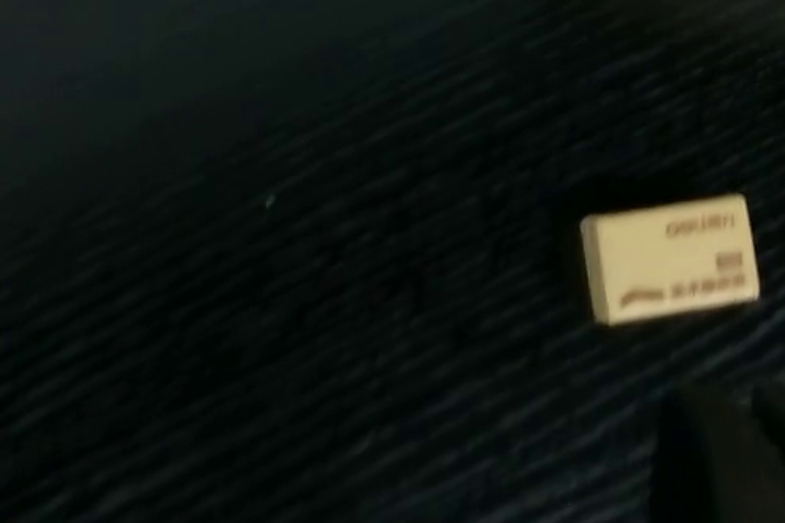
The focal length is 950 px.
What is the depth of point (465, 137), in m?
0.21
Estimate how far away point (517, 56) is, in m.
0.21
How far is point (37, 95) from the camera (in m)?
0.21
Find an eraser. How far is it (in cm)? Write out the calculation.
Location: (670, 257)
Opposite edges: (585, 273), (753, 248)
Apparent size = sqrt((753 - 585)**2 + (273 - 248)**2) = 170 px
True size ~ 3.5 cm
Distance = focal length * true size / apparent size = 950 * 3.5 / 170 = 19.6 cm
